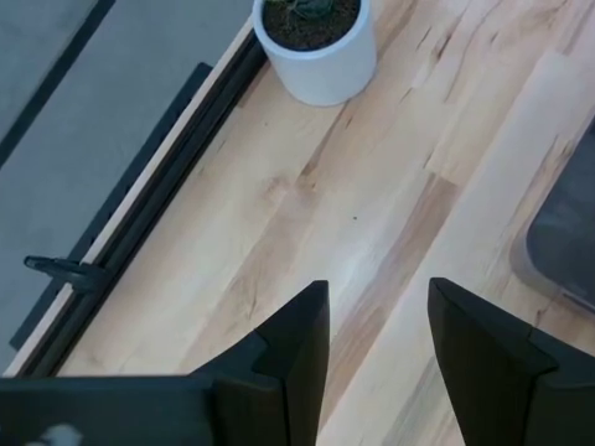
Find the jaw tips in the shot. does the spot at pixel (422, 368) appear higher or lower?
lower
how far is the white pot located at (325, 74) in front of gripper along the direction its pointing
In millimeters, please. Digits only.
256
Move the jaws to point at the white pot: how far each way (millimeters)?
left by 24, then up by 61
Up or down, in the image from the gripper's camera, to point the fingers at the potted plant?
up
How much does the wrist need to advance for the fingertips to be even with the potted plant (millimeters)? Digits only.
249
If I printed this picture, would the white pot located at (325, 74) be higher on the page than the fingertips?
yes
